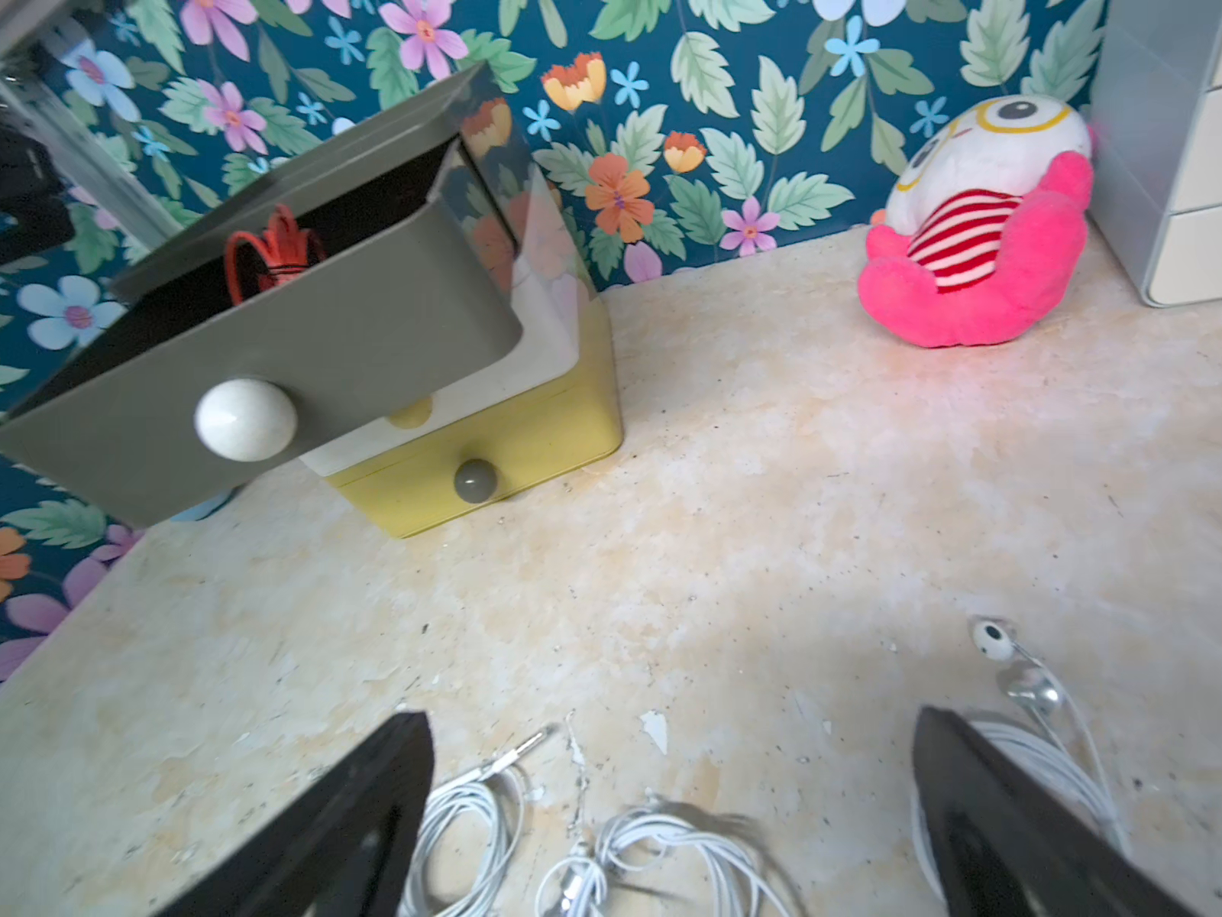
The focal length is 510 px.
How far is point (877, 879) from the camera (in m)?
0.18
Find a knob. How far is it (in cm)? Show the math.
Pixel: (245, 418)
Edges: (245, 378), (245, 461)
Apparent span = 461 − 378 = 83 px
Physical span ≈ 2.9 cm
Depth = focal length × physical span / apparent span = 510 × 2.9 / 83 = 17.8 cm
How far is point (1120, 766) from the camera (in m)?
0.18
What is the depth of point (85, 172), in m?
0.61
